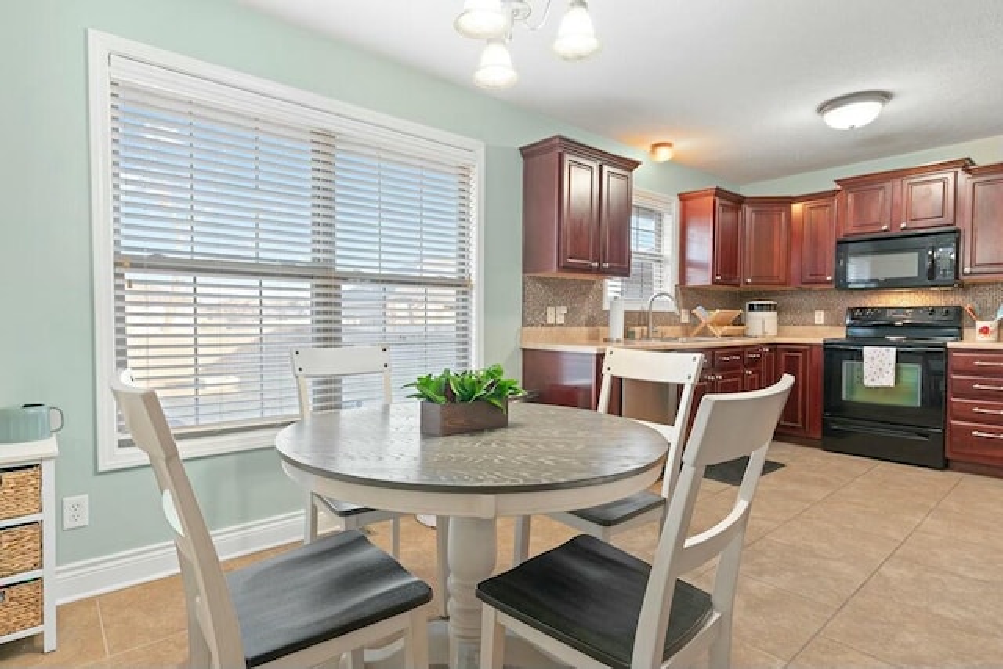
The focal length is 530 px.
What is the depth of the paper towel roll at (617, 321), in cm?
401.2
